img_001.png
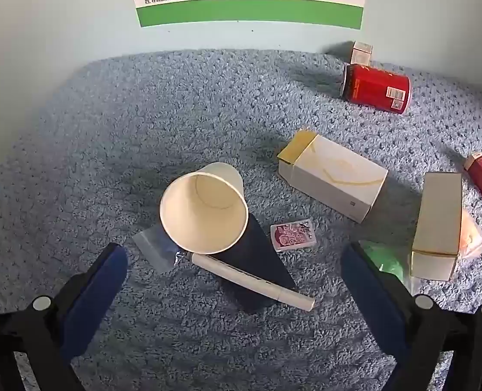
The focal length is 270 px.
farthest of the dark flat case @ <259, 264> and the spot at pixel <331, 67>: the spot at pixel <331, 67>
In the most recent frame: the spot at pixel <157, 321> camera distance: 9.0 inches
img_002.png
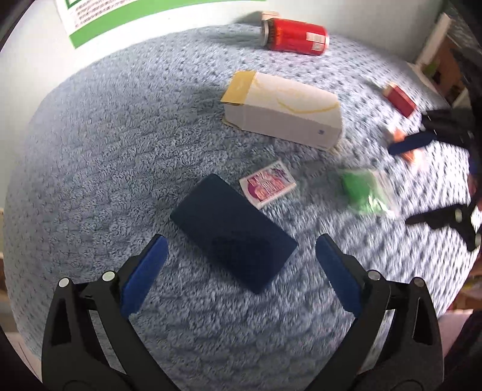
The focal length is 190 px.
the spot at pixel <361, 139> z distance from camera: 7.0 inches
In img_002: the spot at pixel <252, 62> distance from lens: 8.9 inches
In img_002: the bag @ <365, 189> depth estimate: 5.5 inches
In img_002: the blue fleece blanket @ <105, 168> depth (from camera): 6.3 inches
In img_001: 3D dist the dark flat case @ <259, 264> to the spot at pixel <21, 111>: 44.8 inches
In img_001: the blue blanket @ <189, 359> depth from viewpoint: 8.2 inches
